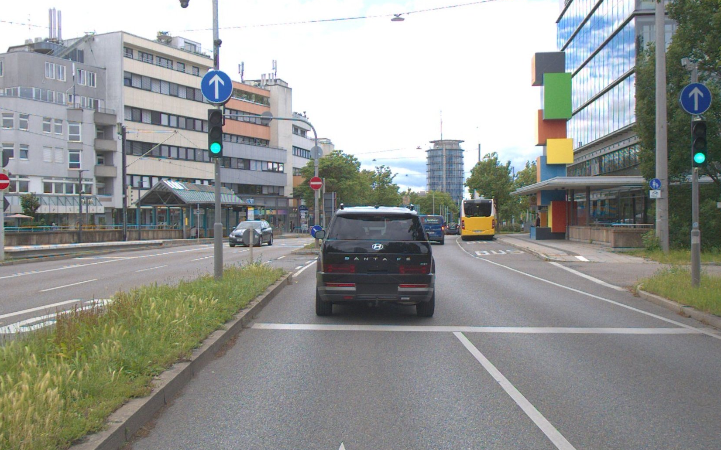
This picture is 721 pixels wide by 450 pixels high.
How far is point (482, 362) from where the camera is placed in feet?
25.4

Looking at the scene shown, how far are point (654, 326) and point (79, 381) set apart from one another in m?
8.19

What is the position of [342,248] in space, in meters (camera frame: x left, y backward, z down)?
(0.26, -9.94, 0.31)

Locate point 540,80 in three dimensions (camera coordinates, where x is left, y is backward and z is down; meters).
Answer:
(-12.15, -47.48, -9.36)

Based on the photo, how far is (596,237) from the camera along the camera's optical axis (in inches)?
1523

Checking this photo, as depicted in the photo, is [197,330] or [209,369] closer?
[209,369]

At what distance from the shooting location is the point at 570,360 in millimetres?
7797

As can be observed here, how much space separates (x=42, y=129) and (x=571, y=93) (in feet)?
177

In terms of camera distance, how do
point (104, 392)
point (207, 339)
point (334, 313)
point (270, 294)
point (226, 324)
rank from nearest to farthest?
point (104, 392) → point (207, 339) → point (226, 324) → point (334, 313) → point (270, 294)

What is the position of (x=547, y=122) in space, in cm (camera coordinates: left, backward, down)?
(-1273, -4775, -663)

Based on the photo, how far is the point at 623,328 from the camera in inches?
402

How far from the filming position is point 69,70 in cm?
7811

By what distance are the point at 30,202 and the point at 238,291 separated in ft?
206

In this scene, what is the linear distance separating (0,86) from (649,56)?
6720cm

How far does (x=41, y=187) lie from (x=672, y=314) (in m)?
72.8

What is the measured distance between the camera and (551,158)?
47.4m

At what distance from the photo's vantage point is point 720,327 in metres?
10.2

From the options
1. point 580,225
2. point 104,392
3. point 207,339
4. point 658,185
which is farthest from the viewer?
point 580,225

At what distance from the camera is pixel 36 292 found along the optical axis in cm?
1474

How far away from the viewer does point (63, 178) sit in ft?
249

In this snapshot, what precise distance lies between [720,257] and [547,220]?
2873 centimetres

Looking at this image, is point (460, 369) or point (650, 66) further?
point (650, 66)

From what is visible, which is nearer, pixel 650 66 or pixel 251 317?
pixel 251 317
